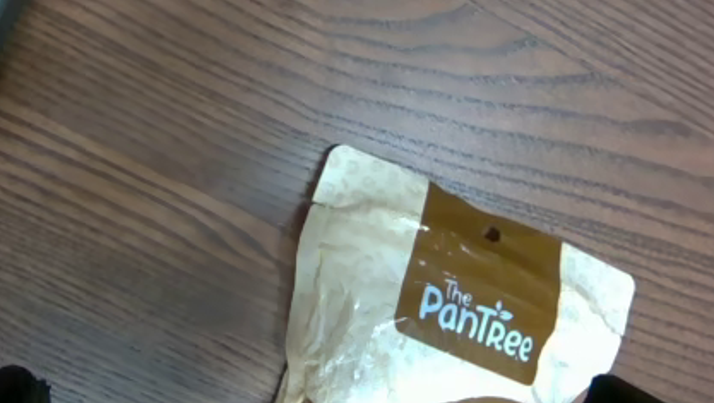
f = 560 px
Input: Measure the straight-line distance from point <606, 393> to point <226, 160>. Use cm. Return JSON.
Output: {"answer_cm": 17.2}
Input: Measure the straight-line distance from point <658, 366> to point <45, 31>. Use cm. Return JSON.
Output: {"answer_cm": 30.9}
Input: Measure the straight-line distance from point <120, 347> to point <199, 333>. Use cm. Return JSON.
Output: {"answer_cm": 3.3}
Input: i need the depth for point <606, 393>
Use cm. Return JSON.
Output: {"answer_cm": 9.2}
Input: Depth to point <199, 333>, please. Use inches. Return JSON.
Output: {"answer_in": 9.1}
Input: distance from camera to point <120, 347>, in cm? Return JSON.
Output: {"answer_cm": 22.6}
